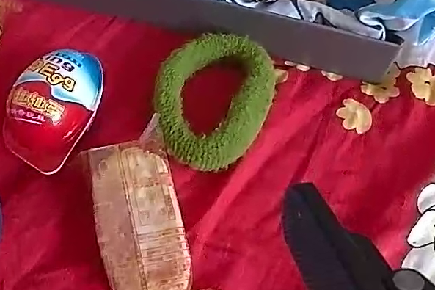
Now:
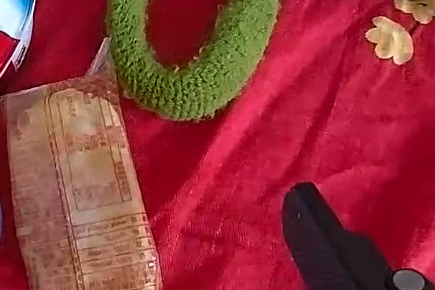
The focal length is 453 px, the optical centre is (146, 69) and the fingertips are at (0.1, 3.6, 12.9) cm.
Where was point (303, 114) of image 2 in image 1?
[287, 169]
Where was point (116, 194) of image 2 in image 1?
[165, 215]
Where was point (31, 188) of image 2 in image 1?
[108, 211]
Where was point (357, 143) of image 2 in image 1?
[326, 189]
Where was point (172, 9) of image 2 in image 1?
[199, 93]
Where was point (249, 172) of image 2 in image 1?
[250, 207]
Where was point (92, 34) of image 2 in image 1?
[142, 109]
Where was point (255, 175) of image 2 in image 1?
[254, 209]
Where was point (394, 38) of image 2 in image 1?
[357, 114]
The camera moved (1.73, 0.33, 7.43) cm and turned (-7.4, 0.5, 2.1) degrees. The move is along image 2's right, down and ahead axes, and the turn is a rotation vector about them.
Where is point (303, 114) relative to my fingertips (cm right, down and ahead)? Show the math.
In image 1: (287, 169)
Lens distortion: too large to triangulate
Depth by eye ≈ 15.5 cm
Right of the camera ≈ 5.6 cm
Down from the camera ≈ 1.6 cm
From the fingertips = (right, down, depth) − fingertips = (5.6, 1.6, 15.5) − (0.1, 3.6, 12.9) = (5.5, -2.0, 2.6) cm
If I closed now, would that point be between the fingertips? no
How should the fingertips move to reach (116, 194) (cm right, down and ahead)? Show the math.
In image 1: (165, 215)
Lens distortion: small
Corrected for the turn = (165, 215) rotated by (7.4, -0.5, -2.1) degrees = (165, 152)
Disparity in x = 165 − 116 = 49 px
Pixels from centre = 165 − 146 = 19 px
Depth = (focal length × move right − pixels from centre × move ahead) / disparity = (453 × 1.73 − 19 × 7.43) / 49 = (783.69 − 141.17) / 49 = 642.52 / 49 = 13.1 cm
Right of the camera = (x − centre x) × depth / focal length = (116 − 146) × 13.1 / 453 = -0.9 cm
Down from the camera = (y − centre y) × depth / focal length = (194 − 69) × 13.1 / 453 = 3.6 cm
From the fingertips = (right, down, depth) − fingertips = (-0.9, 3.6, 13.1) − (0.1, 3.6, 12.9) = (-1.0, 0.0, 0.2) cm
If I closed now, would that point be between the fingertips? yes
